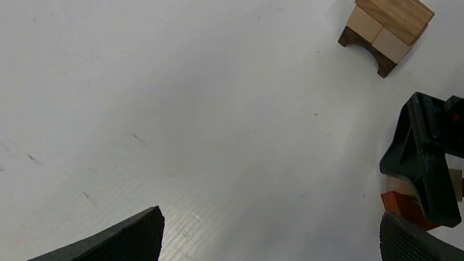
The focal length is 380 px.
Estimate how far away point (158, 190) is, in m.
0.325
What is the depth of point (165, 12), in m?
0.354
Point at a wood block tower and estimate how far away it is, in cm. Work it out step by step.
Pixel: (387, 20)
Endpoints: (355, 2), (410, 46)
Size in the image = √((410 − 355)² + (46 − 2)²) = 70 px
True size ≈ 5.9 cm
Distance from the camera = focal length × true size ÷ size in the image = 380 × 5.9 ÷ 70 = 32.0 cm
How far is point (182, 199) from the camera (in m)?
0.326
